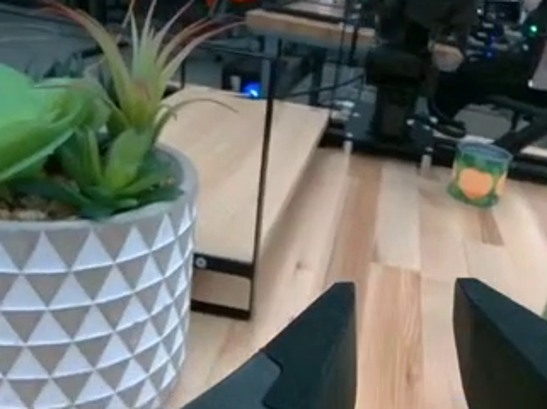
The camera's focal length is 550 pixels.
The along-axis distance from the fingertips to the white patterned pot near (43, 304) works out to 9.9 cm.
The lateral offset of the white patterned pot from the gripper fingertips is 13.6 cm left.
